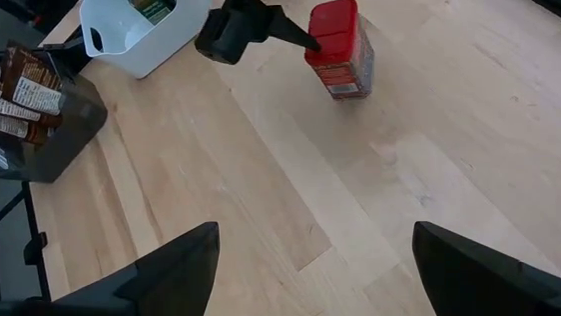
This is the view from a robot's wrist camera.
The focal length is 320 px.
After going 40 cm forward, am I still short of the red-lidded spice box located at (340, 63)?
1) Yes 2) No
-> 2
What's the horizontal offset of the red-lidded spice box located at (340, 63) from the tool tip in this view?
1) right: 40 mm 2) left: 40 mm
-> 1
